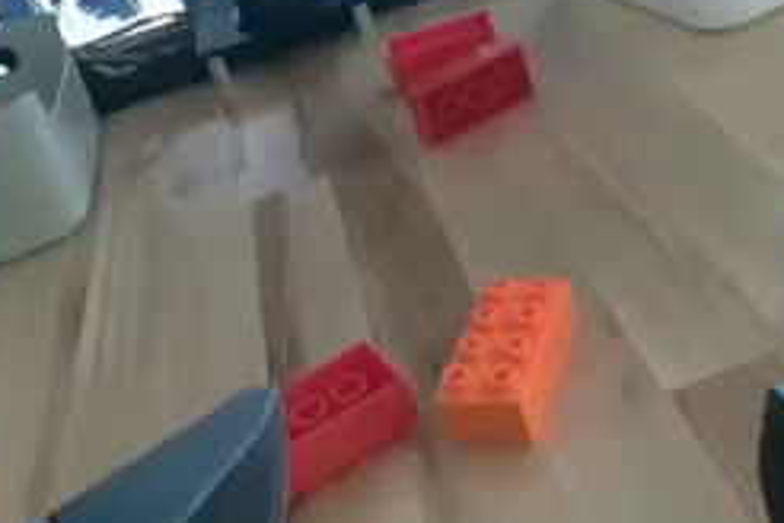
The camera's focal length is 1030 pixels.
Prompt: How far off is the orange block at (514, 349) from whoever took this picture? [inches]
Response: 13.8 inches

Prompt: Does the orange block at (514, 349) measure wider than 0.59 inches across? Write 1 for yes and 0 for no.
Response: 1

